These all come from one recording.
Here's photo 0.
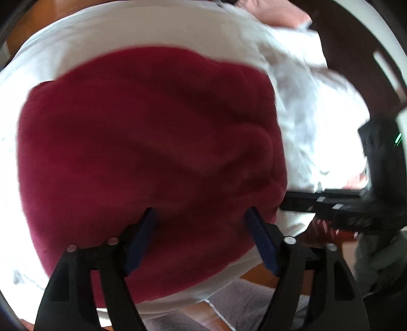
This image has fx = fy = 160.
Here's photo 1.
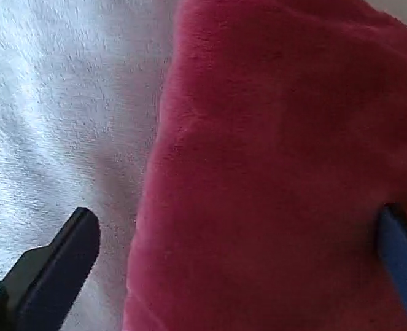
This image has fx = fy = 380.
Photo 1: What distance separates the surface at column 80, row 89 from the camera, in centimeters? Close to 15.3 centimetres.
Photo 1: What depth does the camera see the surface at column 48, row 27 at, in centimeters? Close to 15.0 centimetres.
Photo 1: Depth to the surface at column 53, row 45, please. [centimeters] Around 15.1 centimetres.
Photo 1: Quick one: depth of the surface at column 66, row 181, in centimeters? That's 15.1 centimetres.
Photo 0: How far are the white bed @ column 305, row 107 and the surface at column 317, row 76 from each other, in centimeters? It comes to 18.3 centimetres.
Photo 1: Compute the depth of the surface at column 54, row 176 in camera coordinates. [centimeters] Maybe 15.0 centimetres.
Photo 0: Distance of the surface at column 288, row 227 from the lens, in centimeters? I'd say 23.8 centimetres.
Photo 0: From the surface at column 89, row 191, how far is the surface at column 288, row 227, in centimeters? Close to 29.0 centimetres.
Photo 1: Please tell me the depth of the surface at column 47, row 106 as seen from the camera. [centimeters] Estimated at 15.0 centimetres.
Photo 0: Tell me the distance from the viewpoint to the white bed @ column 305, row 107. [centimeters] 30.2 centimetres.
